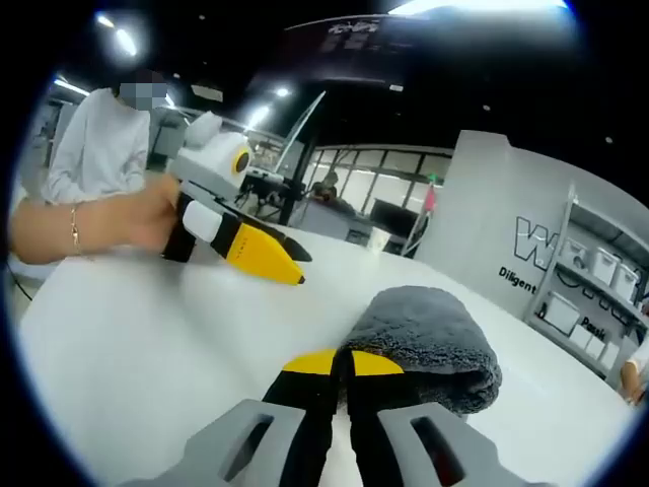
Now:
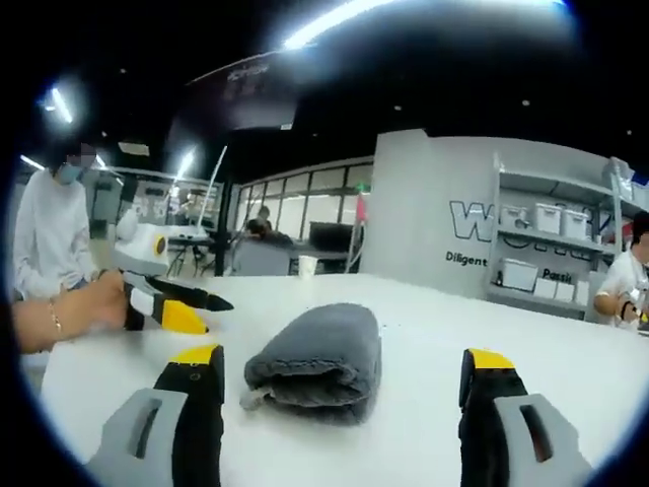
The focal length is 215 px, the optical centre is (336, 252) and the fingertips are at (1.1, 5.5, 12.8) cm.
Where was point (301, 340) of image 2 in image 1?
[419, 323]
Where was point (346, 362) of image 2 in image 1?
[490, 364]
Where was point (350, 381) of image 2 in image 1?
[482, 389]
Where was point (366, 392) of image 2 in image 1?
[484, 406]
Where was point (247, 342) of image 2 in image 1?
[322, 306]
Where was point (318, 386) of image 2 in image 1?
[444, 389]
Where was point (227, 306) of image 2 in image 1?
[305, 257]
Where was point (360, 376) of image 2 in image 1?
[496, 384]
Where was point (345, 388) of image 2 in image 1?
[471, 396]
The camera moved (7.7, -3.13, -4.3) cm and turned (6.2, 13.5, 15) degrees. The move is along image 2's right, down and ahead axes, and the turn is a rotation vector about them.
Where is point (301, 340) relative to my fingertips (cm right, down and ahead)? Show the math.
Match in image 1: (419, 323)
Lens distortion: too large to triangulate
Depth ≈ 18.3 cm
Right of the camera ≈ -3.1 cm
Down from the camera ≈ 8.0 cm
Offset = (right, down, depth) - fingertips = (-3.1, 8.0, 18.3) - (1.1, 5.5, 12.8) = (-4.2, 2.5, 5.5) cm
Between the fingers? no
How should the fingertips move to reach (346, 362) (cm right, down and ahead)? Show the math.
Match in image 1: (490, 364)
Lens distortion: too large to triangulate
Depth ≈ 14.6 cm
Right of the camera ≈ 0.8 cm
Down from the camera ≈ 8.2 cm
Offset = (right, down, depth) - fingertips = (0.8, 8.2, 14.6) - (1.1, 5.5, 12.8) = (-0.3, 2.7, 1.8) cm
Between the fingers? no
